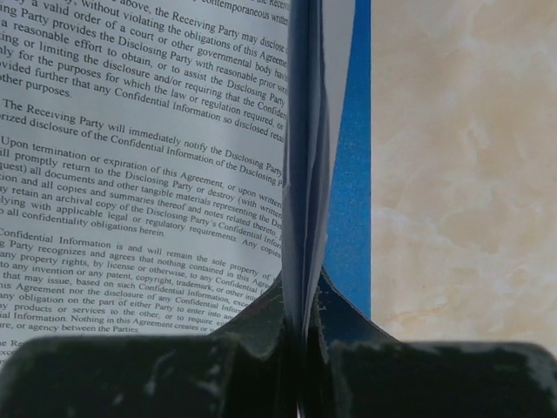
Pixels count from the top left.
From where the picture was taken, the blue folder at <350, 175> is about 0.159 m away.
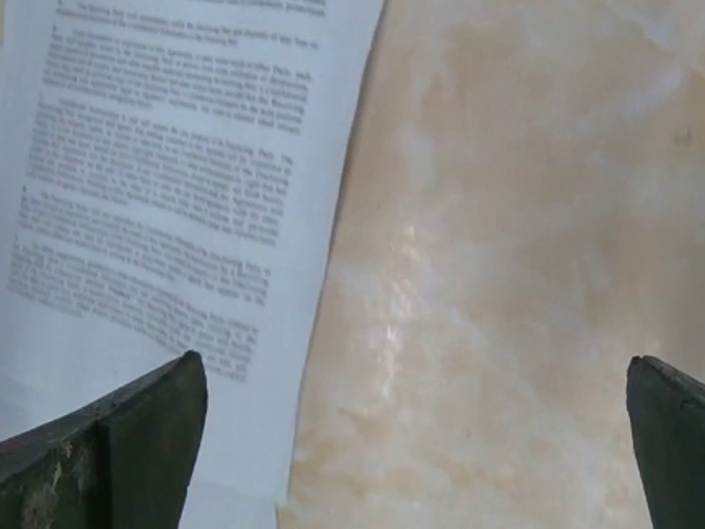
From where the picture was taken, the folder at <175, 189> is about 0.334 m away.
